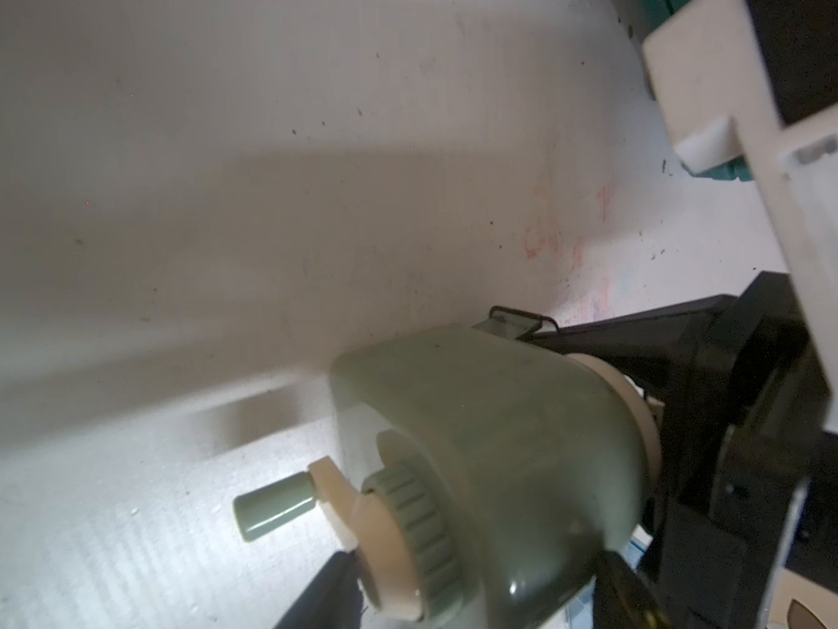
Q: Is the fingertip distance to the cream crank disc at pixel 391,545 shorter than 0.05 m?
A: yes
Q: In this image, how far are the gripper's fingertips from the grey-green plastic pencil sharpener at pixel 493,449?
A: approximately 3.1 cm
